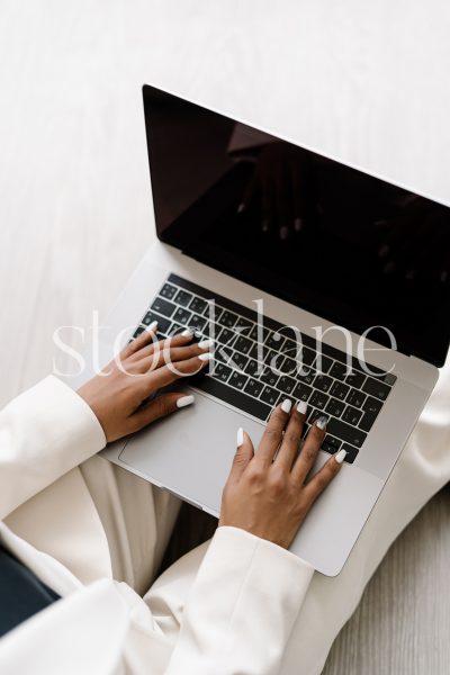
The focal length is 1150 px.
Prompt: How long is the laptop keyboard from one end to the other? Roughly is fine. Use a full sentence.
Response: End to end, the laptop keyboard spans about 10 in.

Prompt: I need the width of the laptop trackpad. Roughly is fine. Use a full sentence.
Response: The span of the laptop trackpad from edge to edge is 5 in.

